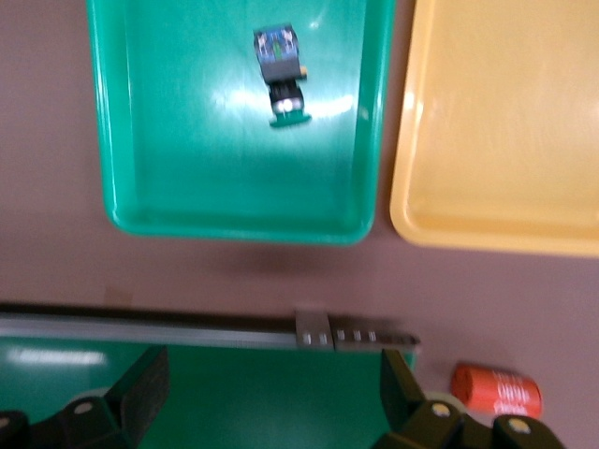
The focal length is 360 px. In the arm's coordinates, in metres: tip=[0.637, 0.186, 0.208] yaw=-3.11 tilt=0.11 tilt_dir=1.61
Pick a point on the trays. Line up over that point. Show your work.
Trays: at (253, 187)
Where the gripper would land: (288, 238)
Gap right in the picture: about -0.033 m
Gap up in the picture: about 0.053 m
Picture right, in the arm's axes = (cos(yaw), sin(yaw)) = (cos(-3.11), sin(-3.11)) = (-1.000, -0.032)
Picture up, in the arm's axes = (-sin(yaw), cos(yaw)) = (0.032, -1.000)
Move = gap right * picture right + gap up * picture up = -0.033 * (-1.000, -0.032) + 0.053 * (0.032, -1.000) = (0.035, -0.052) m
Goal = tip + move = (0.637, 0.186) + (0.035, -0.052) = (0.672, 0.134) m
Length of the move = sqrt(0.035^2 + (-0.052)^2) = 0.063 m
Lined up before the move (within 0.02 m)? 0.063 >= 0.02, so no
